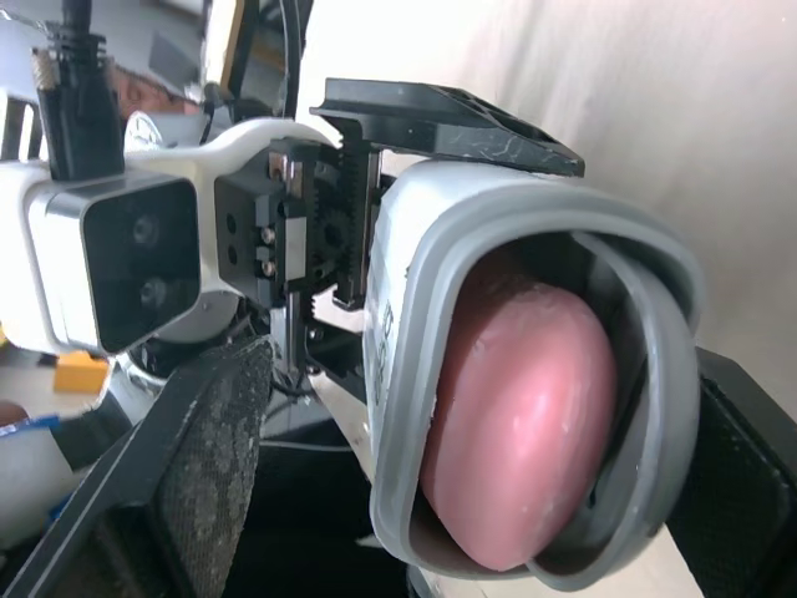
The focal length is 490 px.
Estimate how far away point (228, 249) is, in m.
0.158
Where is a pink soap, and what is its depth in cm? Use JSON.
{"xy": [523, 417], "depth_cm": 6.0}
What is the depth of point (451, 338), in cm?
6.9
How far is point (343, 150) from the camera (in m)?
0.142
